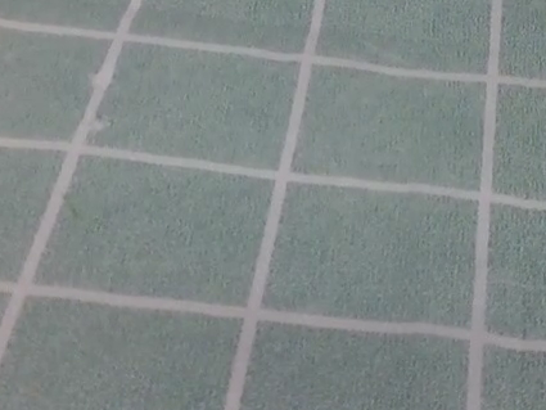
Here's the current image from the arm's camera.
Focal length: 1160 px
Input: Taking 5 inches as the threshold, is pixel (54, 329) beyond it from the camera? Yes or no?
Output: yes
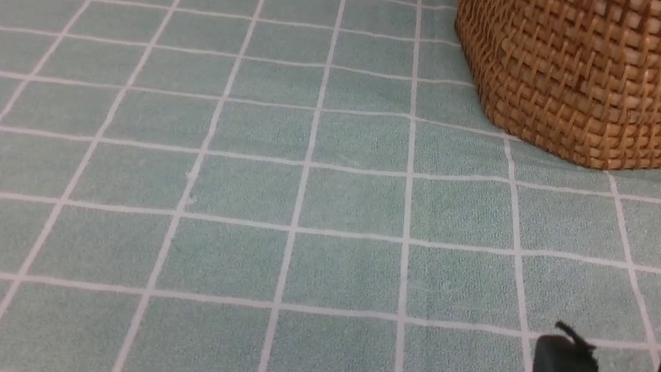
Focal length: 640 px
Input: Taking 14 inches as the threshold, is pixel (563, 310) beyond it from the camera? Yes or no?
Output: no
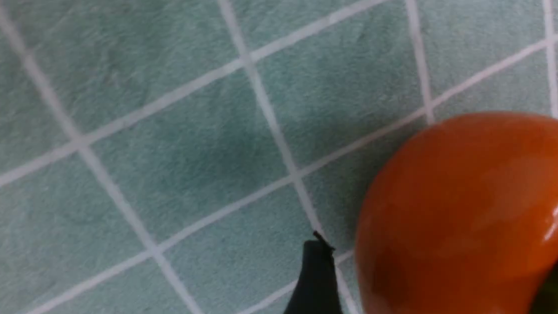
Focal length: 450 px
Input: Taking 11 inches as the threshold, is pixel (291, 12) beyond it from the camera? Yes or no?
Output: no
